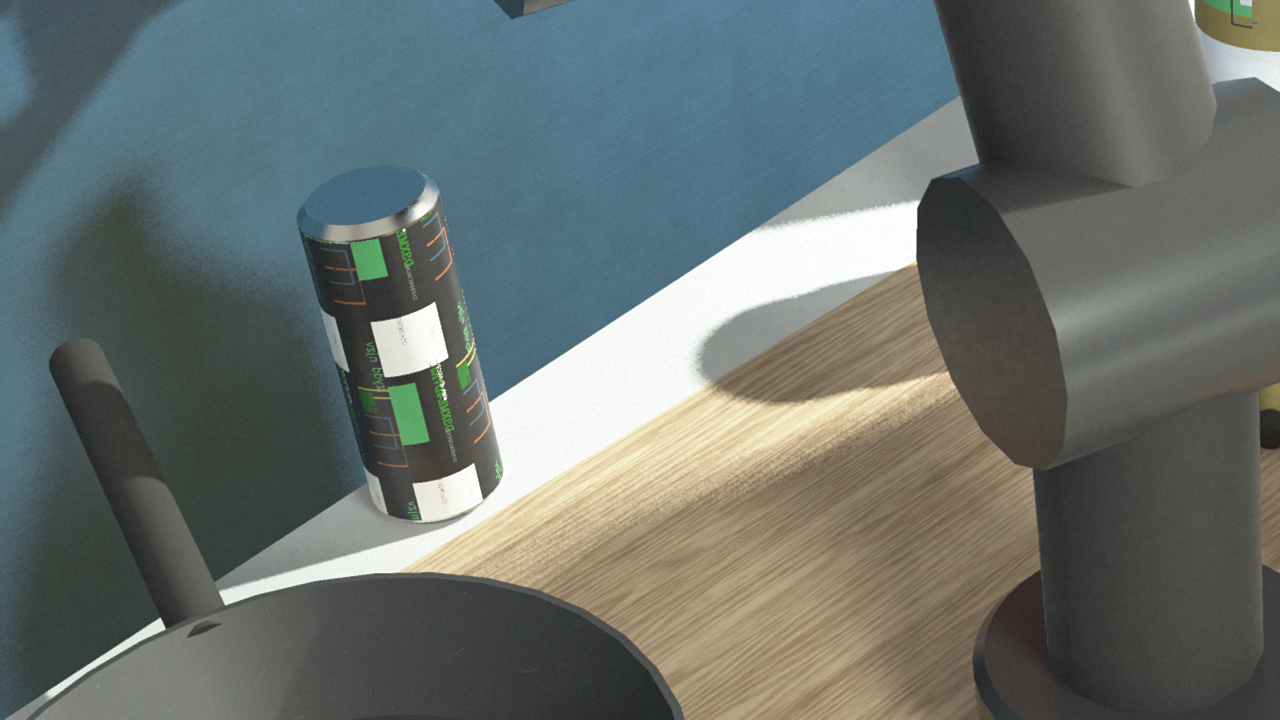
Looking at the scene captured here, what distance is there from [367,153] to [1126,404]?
0.669 meters

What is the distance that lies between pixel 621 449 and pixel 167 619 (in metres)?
0.203

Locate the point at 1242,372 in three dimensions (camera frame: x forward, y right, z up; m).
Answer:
(0.615, 0.162, -0.003)

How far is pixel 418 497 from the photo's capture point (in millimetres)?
874

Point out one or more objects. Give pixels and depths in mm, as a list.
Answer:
- can (402, 342): 837 mm

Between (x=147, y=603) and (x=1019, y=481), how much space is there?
0.528 meters

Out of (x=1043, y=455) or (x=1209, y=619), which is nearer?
(x=1043, y=455)

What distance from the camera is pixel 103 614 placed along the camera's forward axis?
1.168 meters

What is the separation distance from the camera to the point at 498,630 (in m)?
0.771

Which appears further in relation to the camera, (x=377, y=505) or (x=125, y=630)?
(x=125, y=630)

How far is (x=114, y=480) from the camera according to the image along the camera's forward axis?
840mm

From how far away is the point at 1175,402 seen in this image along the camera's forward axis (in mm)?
612

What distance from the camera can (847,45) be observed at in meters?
1.455

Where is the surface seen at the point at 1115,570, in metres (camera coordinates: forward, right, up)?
(0.656, 0.137, -0.060)

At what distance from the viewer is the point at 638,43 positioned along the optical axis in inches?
52.03

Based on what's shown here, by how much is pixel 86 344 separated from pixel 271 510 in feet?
1.119

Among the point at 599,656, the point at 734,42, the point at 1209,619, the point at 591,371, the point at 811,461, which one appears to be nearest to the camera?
the point at 1209,619

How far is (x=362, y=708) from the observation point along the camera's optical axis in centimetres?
78.8
